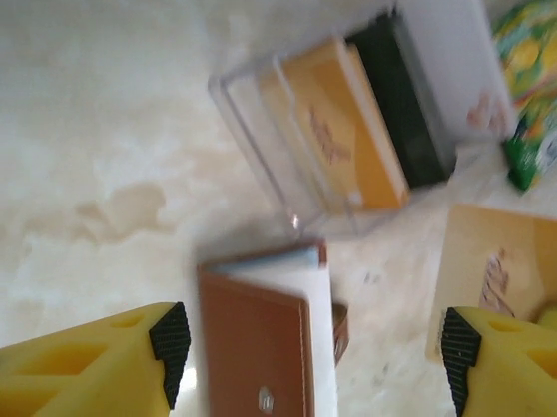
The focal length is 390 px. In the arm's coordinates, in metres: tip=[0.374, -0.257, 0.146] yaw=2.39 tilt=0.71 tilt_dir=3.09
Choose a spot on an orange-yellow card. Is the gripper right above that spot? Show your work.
Orange-yellow card: pixel (503, 272)
Spot straight below the gripper: (176, 240)
Gap right in the picture: about 0.120 m
Gap up in the picture: about -0.010 m
Picture right, in the arm's axes = (cos(yaw), sin(yaw)) = (cos(2.39), sin(2.39)) = (-0.731, 0.683)
Picture up, in the arm's axes = (-sin(yaw), cos(yaw)) = (-0.683, -0.731)
Move = gap right * picture right + gap up * picture up = 0.120 * (-0.731, 0.683) + (-0.010) * (-0.683, -0.731) = (-0.081, 0.089) m
New position = tip + move = (0.374, -0.257) + (-0.081, 0.089) = (0.293, -0.168) m
Length of the move = sqrt((-0.081)^2 + 0.089^2) = 0.120 m
Lined up (within 0.02 m)? 0.120 >= 0.02, so no
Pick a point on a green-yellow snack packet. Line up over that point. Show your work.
Green-yellow snack packet: pixel (549, 68)
Spot straight below the gripper: (176, 240)
Gap right in the picture: about 0.285 m
Gap up in the picture: about 0.123 m
Picture right, in the arm's axes = (cos(yaw), sin(yaw)) = (cos(2.39), sin(2.39)) = (-0.731, 0.683)
Picture up, in the arm's axes = (-sin(yaw), cos(yaw)) = (-0.683, -0.731)
Move = gap right * picture right + gap up * picture up = 0.285 * (-0.731, 0.683) + 0.123 * (-0.683, -0.731) = (-0.292, 0.105) m
New position = tip + move = (0.374, -0.257) + (-0.292, 0.105) = (0.082, -0.152) m
Length of the move = sqrt((-0.292)^2 + 0.105^2) = 0.310 m
Lined up to begin with (within 0.02 m)? 0.310 >= 0.02, so no
